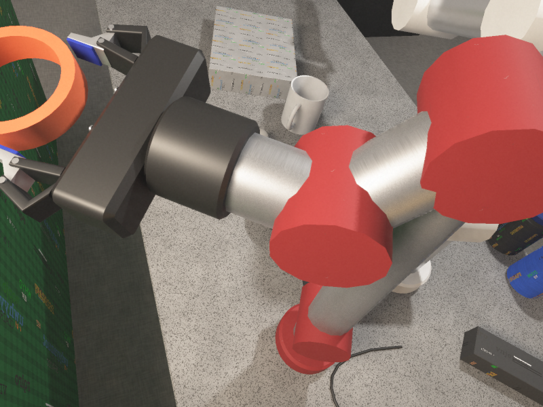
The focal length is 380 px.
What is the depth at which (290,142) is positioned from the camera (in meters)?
0.845

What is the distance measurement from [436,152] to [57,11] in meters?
2.274

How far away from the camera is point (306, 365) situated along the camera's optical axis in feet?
1.798

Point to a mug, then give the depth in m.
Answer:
(303, 106), 0.799 m

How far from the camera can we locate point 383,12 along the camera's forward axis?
2246 millimetres

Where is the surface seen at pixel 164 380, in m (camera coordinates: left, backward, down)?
(0.304, -1.086, 0.505)

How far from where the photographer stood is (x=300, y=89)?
33.69 inches

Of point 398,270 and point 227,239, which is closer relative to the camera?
point 398,270

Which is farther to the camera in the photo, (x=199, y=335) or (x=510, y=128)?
(x=199, y=335)

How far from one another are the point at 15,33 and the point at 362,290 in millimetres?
363

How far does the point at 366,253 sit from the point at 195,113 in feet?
0.456

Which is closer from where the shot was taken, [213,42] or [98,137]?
[98,137]

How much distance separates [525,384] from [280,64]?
78.4 cm

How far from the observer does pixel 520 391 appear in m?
0.619

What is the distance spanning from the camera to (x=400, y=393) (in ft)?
1.921

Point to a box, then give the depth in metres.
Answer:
[252, 53], 0.906 metres

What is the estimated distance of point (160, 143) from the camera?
0.785ft

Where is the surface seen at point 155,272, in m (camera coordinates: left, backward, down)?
(0.187, -0.618, 0.112)

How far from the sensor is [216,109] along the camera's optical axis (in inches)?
10.13
